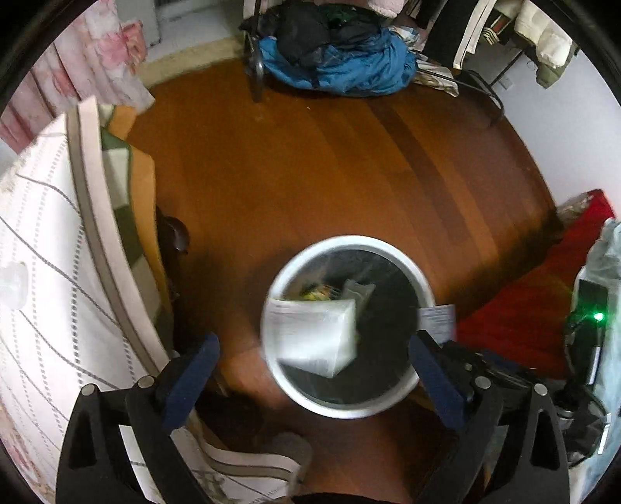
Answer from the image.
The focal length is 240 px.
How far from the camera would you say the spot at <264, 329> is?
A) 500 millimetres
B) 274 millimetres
B)
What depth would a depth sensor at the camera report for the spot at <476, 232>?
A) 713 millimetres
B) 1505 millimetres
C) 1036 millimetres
A)
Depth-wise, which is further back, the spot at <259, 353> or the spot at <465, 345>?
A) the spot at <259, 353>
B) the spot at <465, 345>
A)
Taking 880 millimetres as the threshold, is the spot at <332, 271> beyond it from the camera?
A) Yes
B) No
B)
